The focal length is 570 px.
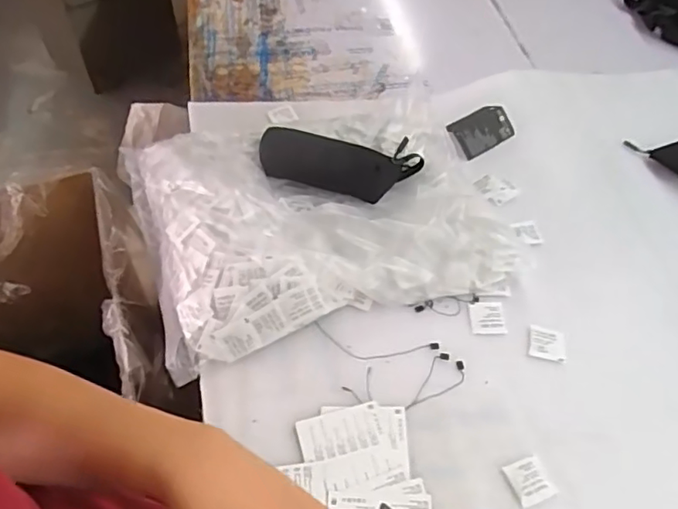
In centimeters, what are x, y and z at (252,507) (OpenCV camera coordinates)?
(-4.3, 12.5, 27.9)

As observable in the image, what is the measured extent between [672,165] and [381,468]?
25.90 inches

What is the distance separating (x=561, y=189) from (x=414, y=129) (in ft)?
0.745

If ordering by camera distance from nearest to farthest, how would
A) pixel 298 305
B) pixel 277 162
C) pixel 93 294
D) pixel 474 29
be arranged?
pixel 298 305
pixel 277 162
pixel 93 294
pixel 474 29

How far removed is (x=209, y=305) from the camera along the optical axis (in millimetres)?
626

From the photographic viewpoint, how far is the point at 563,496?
21.95 inches

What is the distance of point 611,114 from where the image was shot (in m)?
0.927

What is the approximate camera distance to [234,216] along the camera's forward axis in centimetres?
67.8

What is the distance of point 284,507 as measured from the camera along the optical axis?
11.19 inches

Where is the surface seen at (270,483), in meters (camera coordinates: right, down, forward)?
(-0.036, 0.119, 0.294)

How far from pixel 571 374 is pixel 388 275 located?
9.35 inches

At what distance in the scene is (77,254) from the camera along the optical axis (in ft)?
3.738

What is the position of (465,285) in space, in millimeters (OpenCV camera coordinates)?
(155, 38, 694)

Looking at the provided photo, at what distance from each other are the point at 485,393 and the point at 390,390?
0.345 ft

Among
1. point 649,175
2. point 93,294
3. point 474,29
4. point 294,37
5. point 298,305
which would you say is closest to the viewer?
point 298,305

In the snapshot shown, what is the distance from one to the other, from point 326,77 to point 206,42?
0.236 meters

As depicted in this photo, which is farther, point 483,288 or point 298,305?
point 483,288

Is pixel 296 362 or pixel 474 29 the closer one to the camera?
pixel 296 362

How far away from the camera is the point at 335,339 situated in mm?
651

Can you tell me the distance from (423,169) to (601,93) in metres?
0.408

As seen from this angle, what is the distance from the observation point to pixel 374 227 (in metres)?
0.661

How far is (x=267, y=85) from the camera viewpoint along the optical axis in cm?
94.8

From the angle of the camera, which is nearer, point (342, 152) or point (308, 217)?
point (308, 217)
